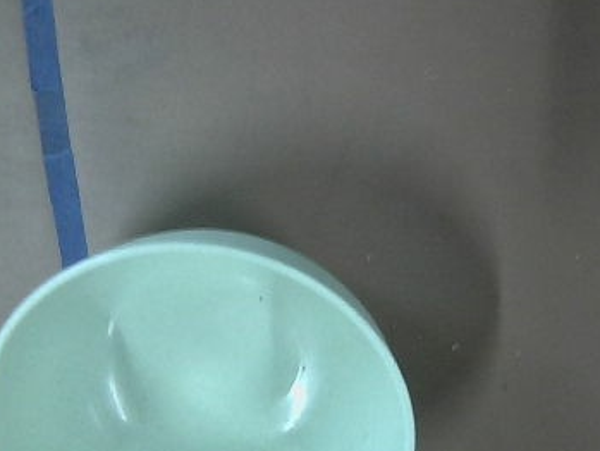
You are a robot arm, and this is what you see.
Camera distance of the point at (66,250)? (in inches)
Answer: 11.7 in
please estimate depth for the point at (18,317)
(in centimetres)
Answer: 24.2 cm
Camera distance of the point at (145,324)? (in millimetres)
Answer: 297 mm
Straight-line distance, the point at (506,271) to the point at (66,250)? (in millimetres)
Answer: 159 mm
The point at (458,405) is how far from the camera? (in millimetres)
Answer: 305 mm
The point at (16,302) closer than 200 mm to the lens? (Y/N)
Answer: N
